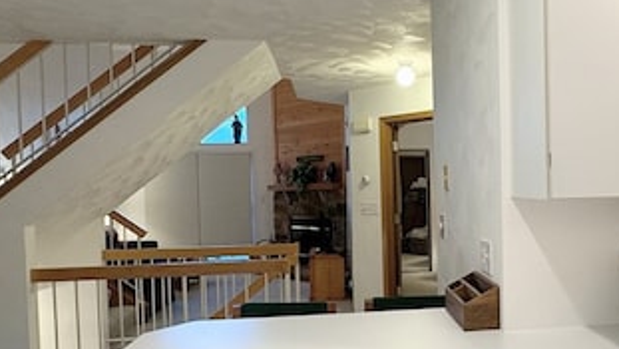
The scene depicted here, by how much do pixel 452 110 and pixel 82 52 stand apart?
16.7ft

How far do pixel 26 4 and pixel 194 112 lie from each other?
1.43m

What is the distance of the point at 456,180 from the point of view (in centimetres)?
250

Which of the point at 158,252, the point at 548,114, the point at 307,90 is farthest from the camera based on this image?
the point at 307,90

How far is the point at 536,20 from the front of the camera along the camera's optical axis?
5.15 ft

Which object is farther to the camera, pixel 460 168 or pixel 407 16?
pixel 407 16

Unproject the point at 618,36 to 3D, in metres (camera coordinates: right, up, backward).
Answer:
(0.85, 0.38, -1.50)

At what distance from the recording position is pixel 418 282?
6481 millimetres

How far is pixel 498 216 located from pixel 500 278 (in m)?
0.21

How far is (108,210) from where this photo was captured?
5.01 metres

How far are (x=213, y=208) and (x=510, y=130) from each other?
8.32m

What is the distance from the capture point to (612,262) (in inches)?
71.6

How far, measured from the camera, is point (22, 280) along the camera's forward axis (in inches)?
160

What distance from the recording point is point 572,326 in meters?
1.81

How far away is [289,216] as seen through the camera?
9039 mm

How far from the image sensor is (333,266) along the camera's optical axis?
651cm

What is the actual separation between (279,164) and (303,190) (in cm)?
88

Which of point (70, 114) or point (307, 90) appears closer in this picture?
point (70, 114)

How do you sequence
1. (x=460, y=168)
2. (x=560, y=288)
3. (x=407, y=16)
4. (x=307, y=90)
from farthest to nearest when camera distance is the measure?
(x=307, y=90)
(x=407, y=16)
(x=460, y=168)
(x=560, y=288)

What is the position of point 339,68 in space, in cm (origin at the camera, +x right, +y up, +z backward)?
(27, 87, -482)

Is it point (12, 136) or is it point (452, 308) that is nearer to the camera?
point (452, 308)

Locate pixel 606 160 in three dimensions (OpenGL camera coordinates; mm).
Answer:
(818, 39, -1484)

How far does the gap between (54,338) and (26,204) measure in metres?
1.16
